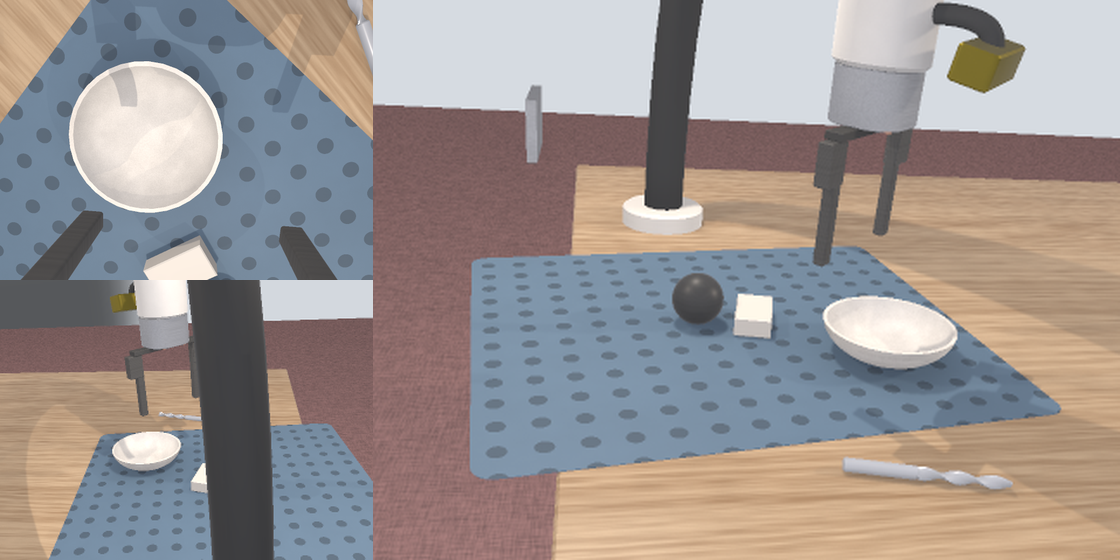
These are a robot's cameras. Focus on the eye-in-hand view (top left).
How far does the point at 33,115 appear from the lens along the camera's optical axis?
0.229 meters

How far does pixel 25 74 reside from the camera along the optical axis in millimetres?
223

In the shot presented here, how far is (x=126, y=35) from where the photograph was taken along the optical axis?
0.213 m

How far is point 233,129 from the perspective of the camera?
0.224 m

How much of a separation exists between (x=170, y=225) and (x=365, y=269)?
0.166 metres

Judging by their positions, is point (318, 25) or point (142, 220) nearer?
point (318, 25)

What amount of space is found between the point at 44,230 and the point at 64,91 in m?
0.119

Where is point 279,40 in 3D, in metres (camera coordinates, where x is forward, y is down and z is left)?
(0.209, -0.070, -0.066)

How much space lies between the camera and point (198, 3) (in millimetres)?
206

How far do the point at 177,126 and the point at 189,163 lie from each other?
0.095 feet

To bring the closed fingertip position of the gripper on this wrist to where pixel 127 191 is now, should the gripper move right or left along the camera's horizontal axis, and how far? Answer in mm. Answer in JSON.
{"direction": "left", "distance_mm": 46}

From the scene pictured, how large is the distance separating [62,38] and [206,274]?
211 mm

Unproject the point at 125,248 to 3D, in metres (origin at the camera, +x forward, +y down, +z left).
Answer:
(0.250, 0.092, 0.052)

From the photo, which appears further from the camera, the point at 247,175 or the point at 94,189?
the point at 247,175

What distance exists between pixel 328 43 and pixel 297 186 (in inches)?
4.27

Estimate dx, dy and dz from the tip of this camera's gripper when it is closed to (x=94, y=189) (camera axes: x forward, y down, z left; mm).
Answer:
(69, -6, 68)

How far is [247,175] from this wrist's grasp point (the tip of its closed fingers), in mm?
101

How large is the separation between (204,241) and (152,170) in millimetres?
75

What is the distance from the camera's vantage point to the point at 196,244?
23.2 centimetres

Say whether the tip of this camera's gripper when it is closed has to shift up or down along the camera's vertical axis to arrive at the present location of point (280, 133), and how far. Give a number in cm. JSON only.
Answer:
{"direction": "up", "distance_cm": 4.7}

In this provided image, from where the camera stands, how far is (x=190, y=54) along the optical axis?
0.701ft

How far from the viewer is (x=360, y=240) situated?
239mm

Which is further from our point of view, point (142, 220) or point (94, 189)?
point (142, 220)

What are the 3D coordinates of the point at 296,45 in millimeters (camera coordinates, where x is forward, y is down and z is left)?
(209, -67, -78)

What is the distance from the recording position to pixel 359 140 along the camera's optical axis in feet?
0.726
